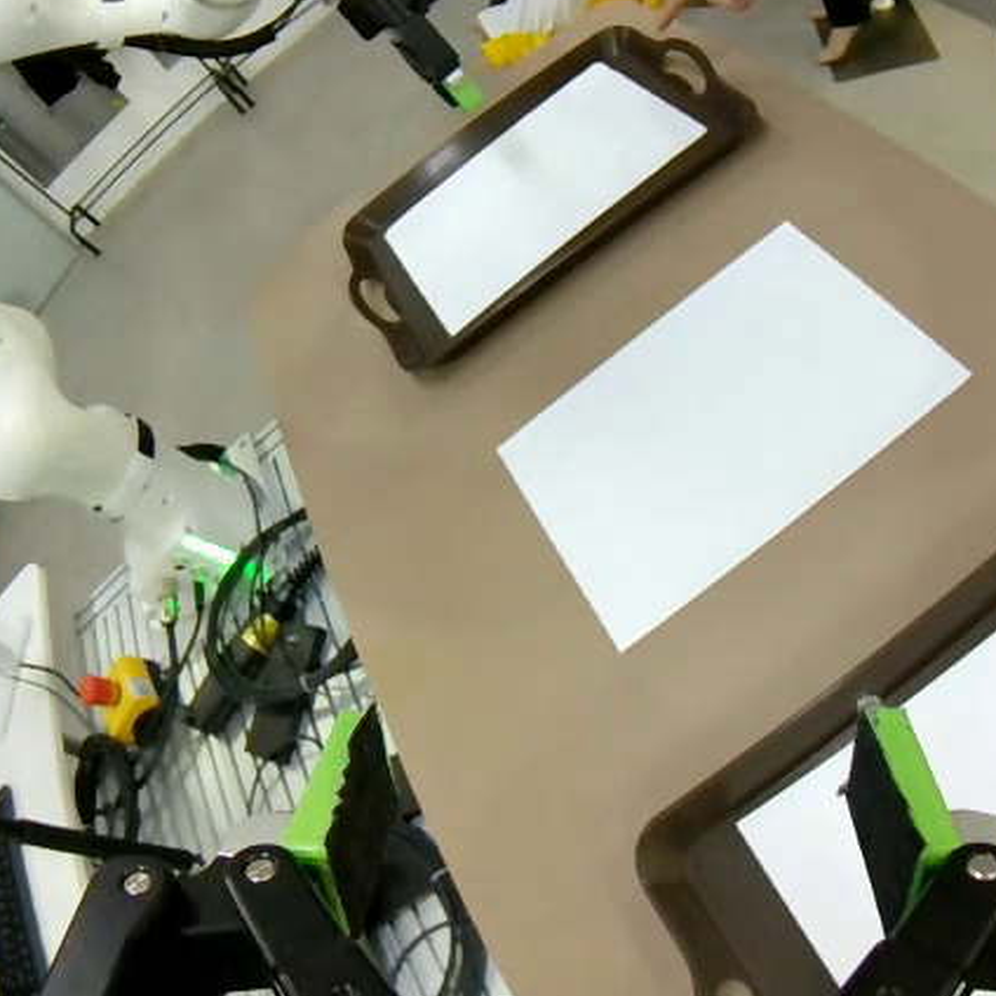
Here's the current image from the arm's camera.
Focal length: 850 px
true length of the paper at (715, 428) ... 29.2 centimetres
